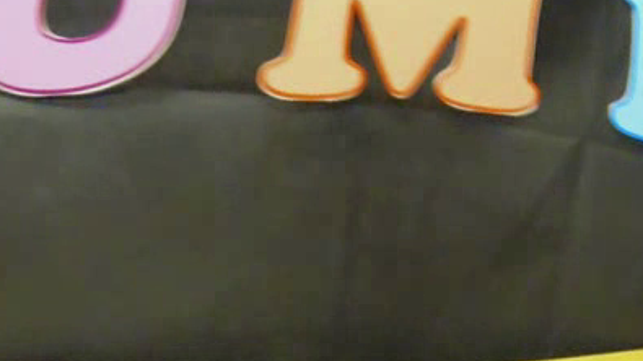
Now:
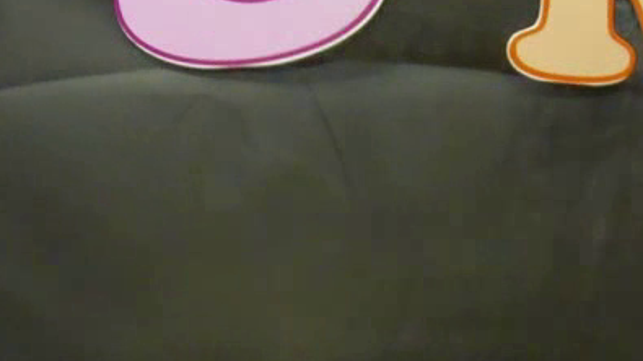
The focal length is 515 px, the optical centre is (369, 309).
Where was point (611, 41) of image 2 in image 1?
[345, 64]
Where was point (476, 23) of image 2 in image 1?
[244, 55]
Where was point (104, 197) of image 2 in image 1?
out of view
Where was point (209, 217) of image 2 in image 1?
[30, 217]
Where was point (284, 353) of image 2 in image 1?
[91, 332]
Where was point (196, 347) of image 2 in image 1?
[21, 330]
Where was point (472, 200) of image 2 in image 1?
[232, 197]
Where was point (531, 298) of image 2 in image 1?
[287, 275]
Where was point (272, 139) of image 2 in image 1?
[80, 152]
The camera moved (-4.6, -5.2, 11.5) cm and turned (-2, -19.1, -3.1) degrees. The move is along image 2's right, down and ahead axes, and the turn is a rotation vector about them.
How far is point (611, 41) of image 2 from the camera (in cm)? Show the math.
In image 1: (345, 64)
Lens distortion: too large to triangulate
Estimated depth: about 32.6 cm
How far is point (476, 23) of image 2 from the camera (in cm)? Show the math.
In image 1: (244, 55)
Lens distortion: too large to triangulate
Estimated depth: about 33.7 cm
